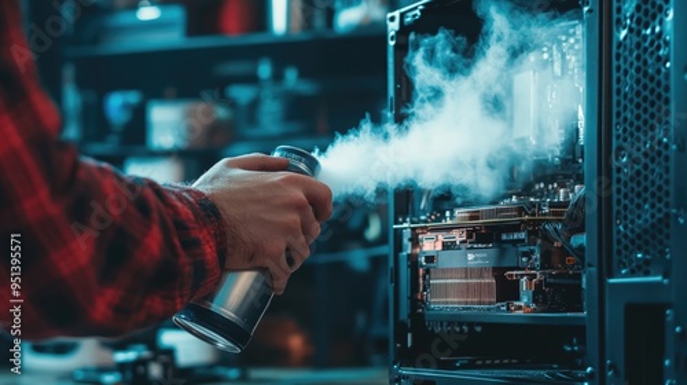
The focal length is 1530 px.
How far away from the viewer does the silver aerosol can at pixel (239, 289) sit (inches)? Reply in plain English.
Seen from the camera, the silver aerosol can at pixel (239, 289) lies at a depth of 54.6 inches.
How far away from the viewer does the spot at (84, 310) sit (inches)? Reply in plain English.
Seen from the camera, the spot at (84, 310) lies at a depth of 43.6 inches.
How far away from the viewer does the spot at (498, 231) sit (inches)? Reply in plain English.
Seen from the camera, the spot at (498, 231) lies at a depth of 58.1 inches.
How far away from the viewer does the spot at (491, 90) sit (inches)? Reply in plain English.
Seen from the camera, the spot at (491, 90) lies at a depth of 62.4 inches.
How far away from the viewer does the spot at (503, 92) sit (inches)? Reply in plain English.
Seen from the camera, the spot at (503, 92) lies at a depth of 62.1 inches.
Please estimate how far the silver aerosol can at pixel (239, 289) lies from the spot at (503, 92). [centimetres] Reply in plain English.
The Euclidean distance from the silver aerosol can at pixel (239, 289) to the spot at (503, 92) measures 37.3 centimetres.
